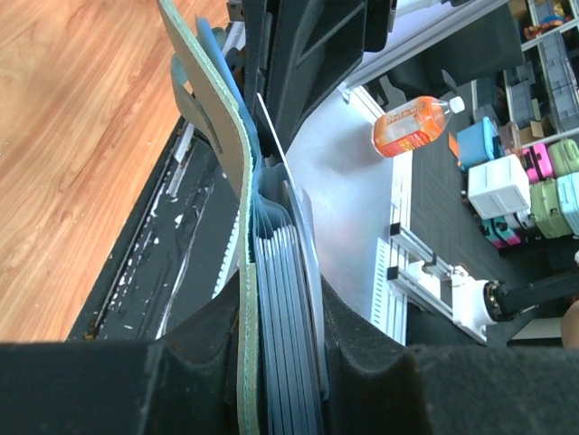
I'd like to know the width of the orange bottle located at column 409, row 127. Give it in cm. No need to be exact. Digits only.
10
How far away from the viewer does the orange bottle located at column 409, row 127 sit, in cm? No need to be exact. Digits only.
85
